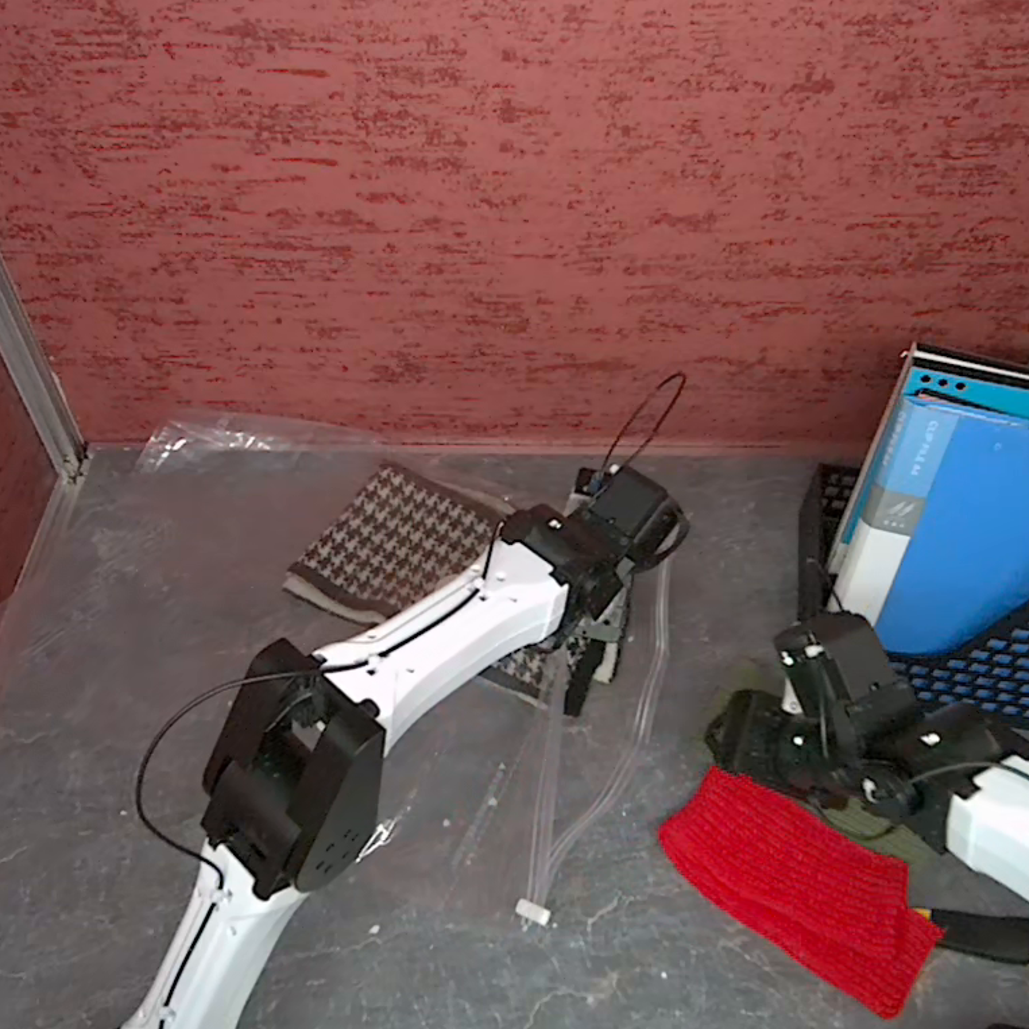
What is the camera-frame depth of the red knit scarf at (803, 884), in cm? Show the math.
Edge pixels: (765, 937), (841, 830)
Actual size ≈ 12.3 cm
Apparent size = √((841 − 765)² + (937 − 830)²) = 131 px
Focal length ≈ 980 px
Depth = focal length × actual size / apparent size = 980 × 12.3 / 131 = 92.0 cm
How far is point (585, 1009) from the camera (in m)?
0.823
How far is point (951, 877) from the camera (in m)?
0.893
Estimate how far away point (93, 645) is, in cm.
103.6
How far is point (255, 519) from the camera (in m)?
1.150
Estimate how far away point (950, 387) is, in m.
0.874
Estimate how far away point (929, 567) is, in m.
0.911
